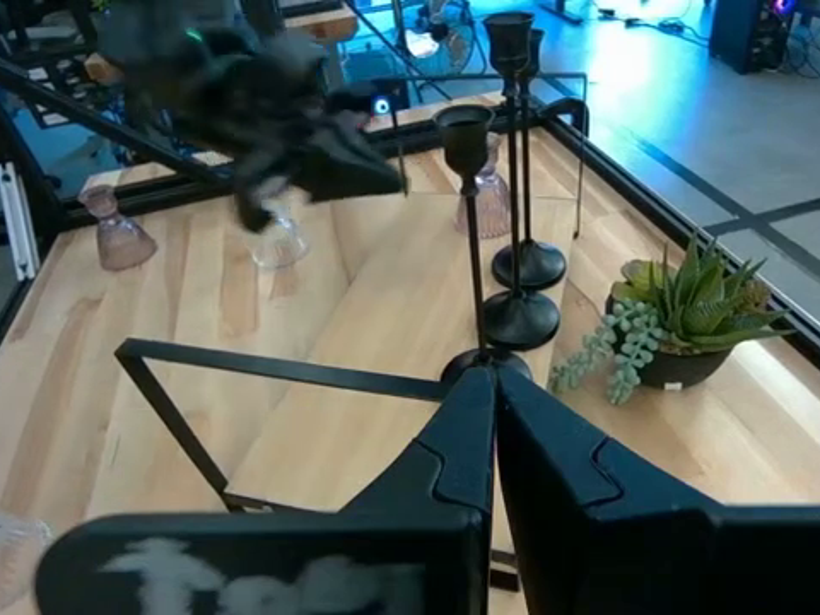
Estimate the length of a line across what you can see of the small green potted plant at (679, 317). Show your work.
Physical size ≈ 14.4 cm
Edge pixels: (580, 350), (768, 288)
Size in pixels = √((768 - 580)² + (350 - 288)²) = 198 px
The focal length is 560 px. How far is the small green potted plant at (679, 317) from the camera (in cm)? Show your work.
Depth = focal length · physical size / size in pixels = 560 · 14.4 / 198 = 40.7 cm
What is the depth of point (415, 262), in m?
0.551
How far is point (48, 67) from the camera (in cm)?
71.3
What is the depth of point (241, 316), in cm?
58.1
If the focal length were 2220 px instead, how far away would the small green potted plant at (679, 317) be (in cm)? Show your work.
Depth = focal length · physical size / size in pixels = 2220 · 14.4 / 198 = 161.5 cm
